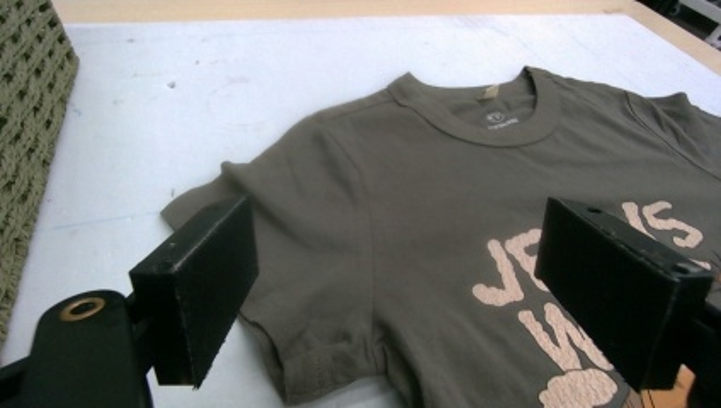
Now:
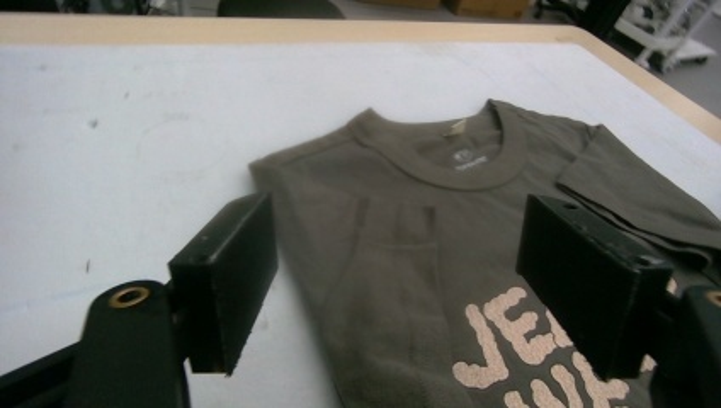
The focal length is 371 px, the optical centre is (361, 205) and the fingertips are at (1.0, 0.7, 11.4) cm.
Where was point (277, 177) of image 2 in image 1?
[323, 129]
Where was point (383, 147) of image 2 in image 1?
[419, 107]
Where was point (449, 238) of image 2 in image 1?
[477, 185]
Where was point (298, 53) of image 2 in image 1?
[344, 26]
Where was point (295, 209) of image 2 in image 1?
[338, 157]
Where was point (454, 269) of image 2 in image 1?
[480, 210]
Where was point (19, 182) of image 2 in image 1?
[119, 129]
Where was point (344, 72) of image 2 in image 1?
[386, 42]
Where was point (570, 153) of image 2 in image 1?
[605, 117]
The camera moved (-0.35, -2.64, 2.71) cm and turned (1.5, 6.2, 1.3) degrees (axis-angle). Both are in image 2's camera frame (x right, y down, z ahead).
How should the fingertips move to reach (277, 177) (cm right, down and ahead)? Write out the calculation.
In image 1: (323, 129)
Lens distortion: small
Without the rotation = (323, 129) rotated by (-1.5, -6.2, -1.3) degrees = (280, 139)
Parallax in y = 139 - 177 = -38 px
Pixels from centre = 139 - 205 = -66 px
Depth = (focal length * move down - pixels from centre * move ahead) / parallax = (371 * (-2.64) - (-66) * 2.71) / (-38) = (-979.44 - (-178.86)) / (-38) = -800.58 / (-38) = 21.1 cm
Right of the camera = (x - centre x) * depth / focal length = (277 - 361) * 21.1 / 371 = -4.8 cm
Down from the camera = (y - centre y) * depth / focal length = (177 - 205) * 21.1 / 371 = -1.6 cm
From the fingertips = (right, down, depth) - fingertips = (-4.8, -1.6, 21.1) - (1.0, 0.7, 11.4) = (-5.8, -2.3, 9.7) cm
Between the fingers? no
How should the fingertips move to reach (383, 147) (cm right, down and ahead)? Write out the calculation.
In image 1: (419, 107)
Lens distortion: small
Without the rotation = (419, 107) rotated by (-1.5, -6.2, -1.3) degrees = (376, 117)
Parallax in y = 117 - 147 = -30 px
Pixels from centre = 117 - 205 = -88 px
Depth = (focal length * move down - pixels from centre * move ahead) / parallax = (371 * (-2.64) - (-88) * 2.71) / (-30) = (-979.44 - (-238.48)) / (-30) = -740.96 / (-30) = 24.7 cm
Right of the camera = (x - centre x) * depth / focal length = (383 - 361) * 24.7 / 371 = 1.5 cm
Down from the camera = (y - centre y) * depth / focal length = (147 - 205) * 24.7 / 371 = -3.9 cm
From the fingertips = (right, down, depth) - fingertips = (1.5, -3.9, 24.7) - (1.0, 0.7, 11.4) = (0.5, -4.6, 13.3) cm
Between the fingers? no
